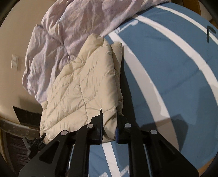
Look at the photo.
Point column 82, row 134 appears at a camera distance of 63 mm.
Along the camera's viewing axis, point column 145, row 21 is 192 mm out.
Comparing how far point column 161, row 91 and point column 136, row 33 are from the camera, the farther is point column 136, row 33.
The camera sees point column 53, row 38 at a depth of 312 mm.
